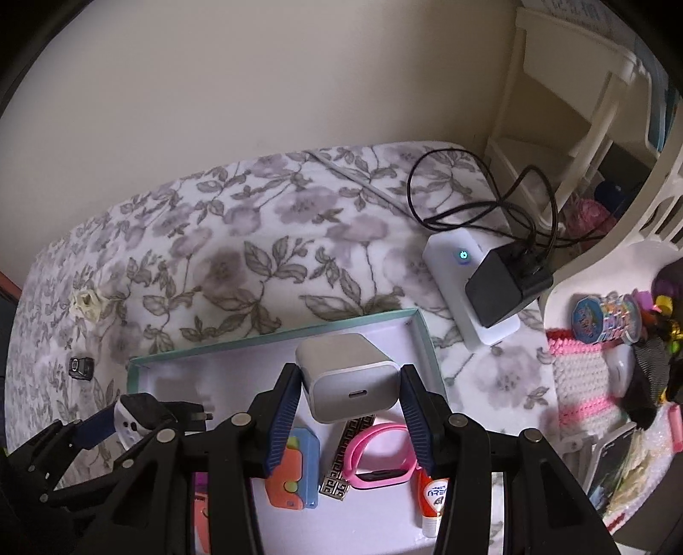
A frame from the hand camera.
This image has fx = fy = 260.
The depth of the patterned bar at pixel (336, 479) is 6.5in.
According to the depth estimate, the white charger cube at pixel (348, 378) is 4.1in from the camera.
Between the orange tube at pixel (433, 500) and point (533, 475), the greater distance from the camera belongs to the orange tube at pixel (433, 500).
